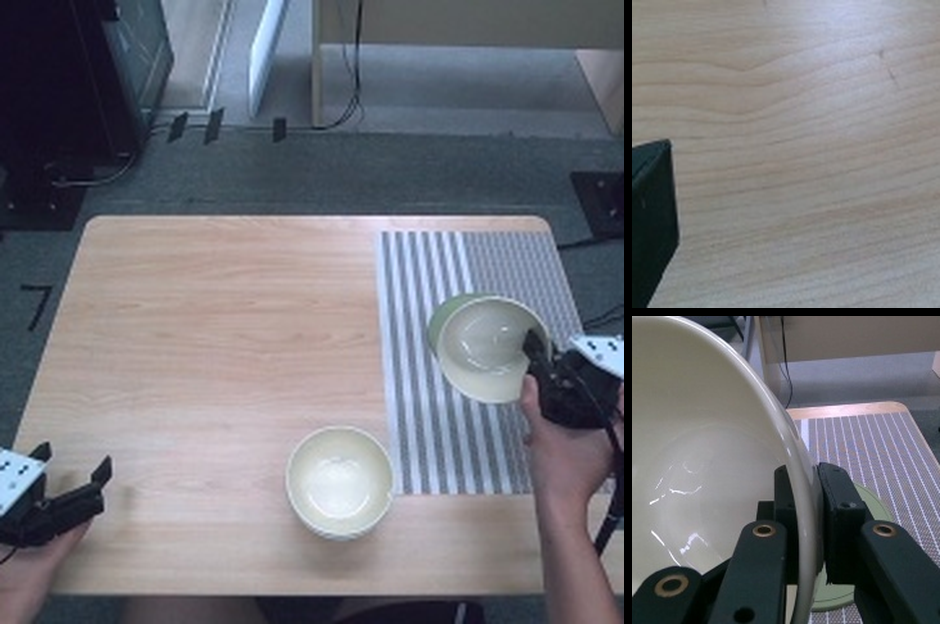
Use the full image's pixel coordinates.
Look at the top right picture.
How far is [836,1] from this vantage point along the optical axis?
223 mm

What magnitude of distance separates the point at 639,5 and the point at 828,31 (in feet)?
0.298

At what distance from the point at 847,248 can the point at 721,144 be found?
5.8 cm

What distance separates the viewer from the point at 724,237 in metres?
0.142

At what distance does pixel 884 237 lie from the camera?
0.139 metres

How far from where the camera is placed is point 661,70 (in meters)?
0.193

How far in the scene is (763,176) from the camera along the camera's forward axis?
0.156 meters

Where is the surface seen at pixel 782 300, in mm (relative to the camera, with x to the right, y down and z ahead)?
(-1, 39, 129)

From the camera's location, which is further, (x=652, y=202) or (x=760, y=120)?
(x=760, y=120)

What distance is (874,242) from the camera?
0.454 ft

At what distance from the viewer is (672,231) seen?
0.099 meters

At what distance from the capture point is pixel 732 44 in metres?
0.203

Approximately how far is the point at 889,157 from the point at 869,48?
60mm

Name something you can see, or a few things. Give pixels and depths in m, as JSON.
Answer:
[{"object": "table", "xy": [884, 42], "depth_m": 0.201}]

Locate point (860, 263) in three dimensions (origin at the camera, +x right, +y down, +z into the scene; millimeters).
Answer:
(22, 31, 134)

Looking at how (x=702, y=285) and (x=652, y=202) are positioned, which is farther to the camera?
(x=702, y=285)

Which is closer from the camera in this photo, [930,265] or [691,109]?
[930,265]
